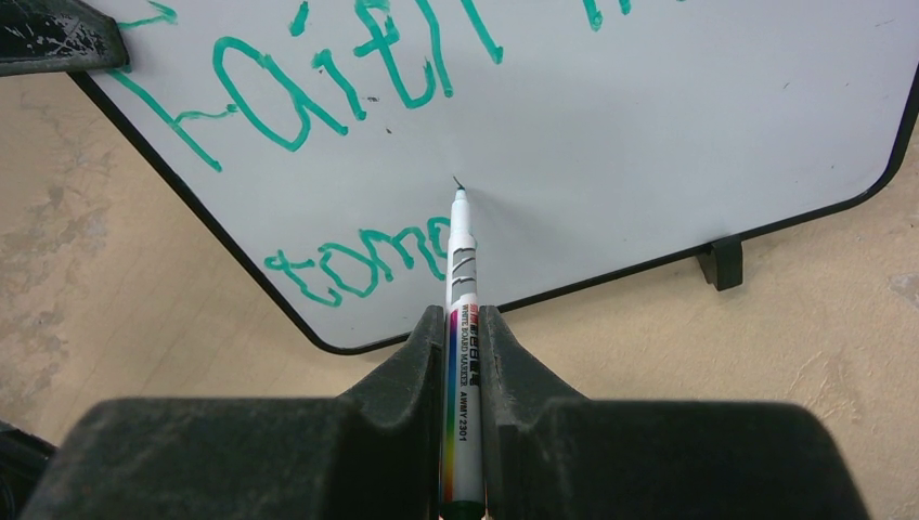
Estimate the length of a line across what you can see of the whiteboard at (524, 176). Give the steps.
True size ≈ 31.9 cm
Endpoints: (164, 176), (889, 176)
Size in pixels = 889 - 164 = 725 px
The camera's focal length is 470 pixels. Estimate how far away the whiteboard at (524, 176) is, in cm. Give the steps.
Depth = focal length * true size / size in pixels = 470 * 31.9 / 725 = 20.7 cm
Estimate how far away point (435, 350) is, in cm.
10.5
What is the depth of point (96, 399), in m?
0.326
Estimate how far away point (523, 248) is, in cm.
22.8
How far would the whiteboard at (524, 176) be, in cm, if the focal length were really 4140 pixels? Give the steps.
Depth = focal length * true size / size in pixels = 4140 * 31.9 / 725 = 182.2 cm
